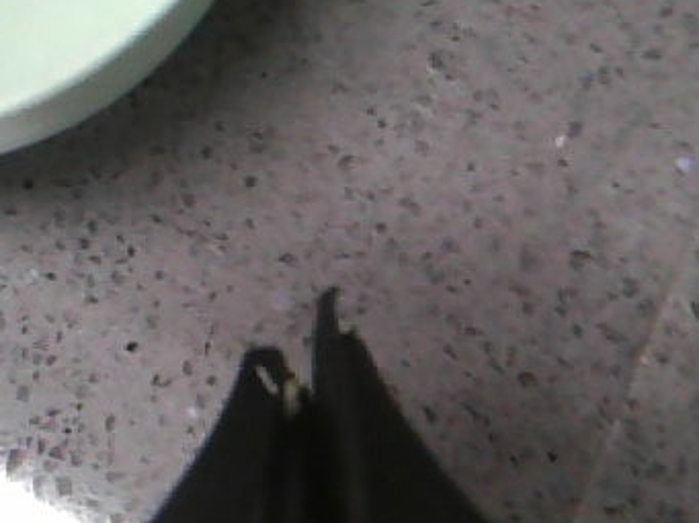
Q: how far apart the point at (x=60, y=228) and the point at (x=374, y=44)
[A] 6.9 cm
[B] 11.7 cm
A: A
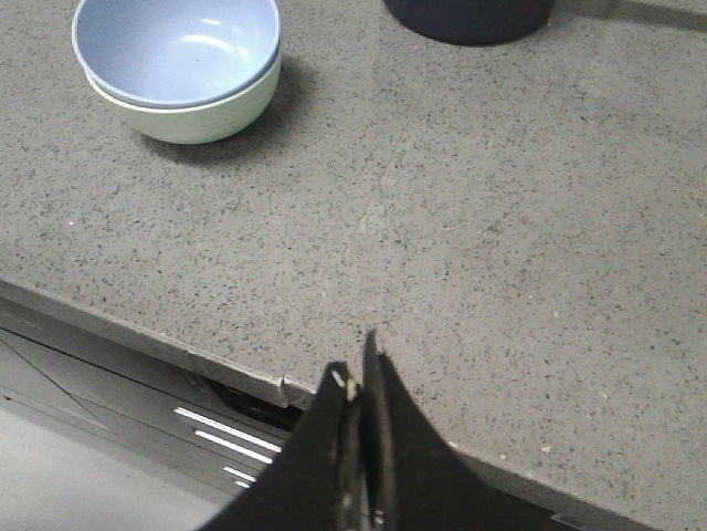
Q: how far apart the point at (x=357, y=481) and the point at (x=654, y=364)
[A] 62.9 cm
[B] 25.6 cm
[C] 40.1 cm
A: B
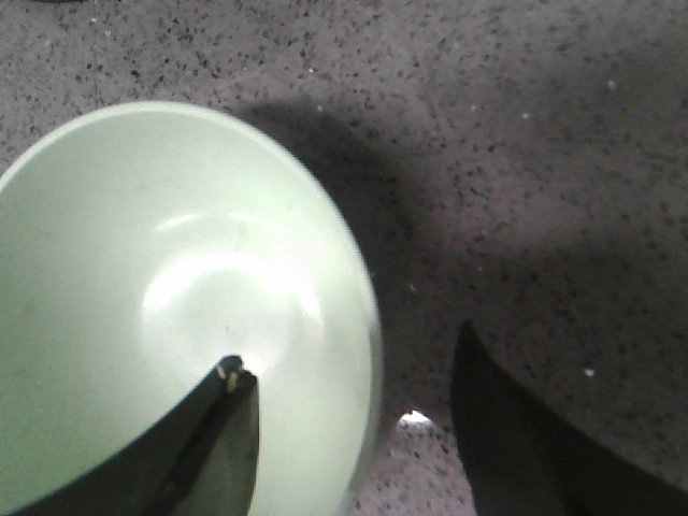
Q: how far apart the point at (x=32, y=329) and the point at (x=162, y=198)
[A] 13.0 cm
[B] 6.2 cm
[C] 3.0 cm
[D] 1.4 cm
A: B
